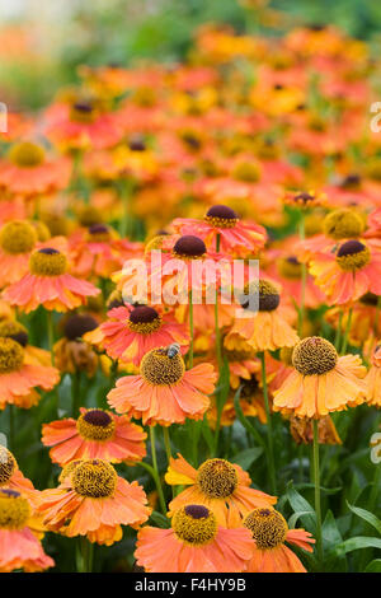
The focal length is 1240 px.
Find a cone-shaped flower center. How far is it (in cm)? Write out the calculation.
Pixel: (94, 479)
Opposite edges: (71, 477), (117, 480)
Apparent size = sqrt((117 - 71)^2 + (480 - 477)^2) = 46 px
Physical size ≈ 2.0 cm
Depth = focal length * physical size / apparent size = 1240 * 2.0 / 46 = 53.9 cm
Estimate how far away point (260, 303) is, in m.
0.65
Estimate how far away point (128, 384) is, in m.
0.58
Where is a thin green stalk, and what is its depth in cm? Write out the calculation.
Pixel: (318, 490)
Opposite edges: (315, 420), (320, 564)
Apparent size = sqrt((320 - 315)^2 + (564 - 420)^2) = 144 px
Physical size ≈ 6.5 cm
Depth = focal length * physical size / apparent size = 1240 * 6.5 / 144 = 56.0 cm
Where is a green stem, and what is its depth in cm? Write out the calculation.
Pixel: (268, 428)
Opposite edges: (262, 353), (274, 493)
Apparent size = sqrt((274 - 262)^2 + (493 - 353)^2) = 141 px
Physical size ≈ 7.1 cm
Depth = focal length * physical size / apparent size = 1240 * 7.1 / 141 = 62.4 cm
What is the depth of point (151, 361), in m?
0.58
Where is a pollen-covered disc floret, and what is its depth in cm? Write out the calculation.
Pixel: (194, 524)
Opposite edges: (173, 515), (216, 532)
Apparent size = sqrt((216 - 173)^2 + (532 - 515)^2) = 46 px
Physical size ≈ 2.0 cm
Depth = focal length * physical size / apparent size = 1240 * 2.0 / 46 = 53.9 cm
